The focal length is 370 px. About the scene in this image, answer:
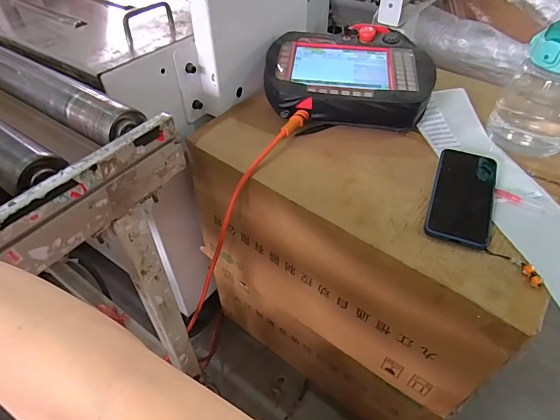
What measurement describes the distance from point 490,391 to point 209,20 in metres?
0.966

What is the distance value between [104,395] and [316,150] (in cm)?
48.2

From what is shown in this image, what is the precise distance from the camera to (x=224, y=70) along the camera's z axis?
2.067ft

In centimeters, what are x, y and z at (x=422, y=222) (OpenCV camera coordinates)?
(18.7, 1.7, 49.2)

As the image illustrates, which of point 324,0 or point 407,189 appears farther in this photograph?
point 324,0

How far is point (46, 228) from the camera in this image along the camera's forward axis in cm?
35.8

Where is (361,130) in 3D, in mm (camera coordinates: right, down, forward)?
(138, -135, 632)

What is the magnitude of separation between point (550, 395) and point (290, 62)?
0.946 metres

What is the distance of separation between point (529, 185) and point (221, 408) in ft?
1.798

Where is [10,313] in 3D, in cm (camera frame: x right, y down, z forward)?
(-14.7, 5.7, 20.5)

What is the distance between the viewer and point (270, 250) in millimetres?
632

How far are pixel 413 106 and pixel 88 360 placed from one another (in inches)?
21.95

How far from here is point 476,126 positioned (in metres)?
0.638

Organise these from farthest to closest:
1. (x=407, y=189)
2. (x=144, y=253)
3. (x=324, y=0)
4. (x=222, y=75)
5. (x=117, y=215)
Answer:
(x=324, y=0), (x=222, y=75), (x=407, y=189), (x=144, y=253), (x=117, y=215)

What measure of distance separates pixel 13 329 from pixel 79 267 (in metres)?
0.938

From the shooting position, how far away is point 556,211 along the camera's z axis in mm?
500

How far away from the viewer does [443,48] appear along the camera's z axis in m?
1.019

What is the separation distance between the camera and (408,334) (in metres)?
0.527

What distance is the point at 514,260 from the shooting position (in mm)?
450

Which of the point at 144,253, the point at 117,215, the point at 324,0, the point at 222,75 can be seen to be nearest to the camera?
the point at 117,215

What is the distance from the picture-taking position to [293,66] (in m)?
0.649

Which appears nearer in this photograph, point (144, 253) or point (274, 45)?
point (144, 253)

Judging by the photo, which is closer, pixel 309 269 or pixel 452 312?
pixel 452 312
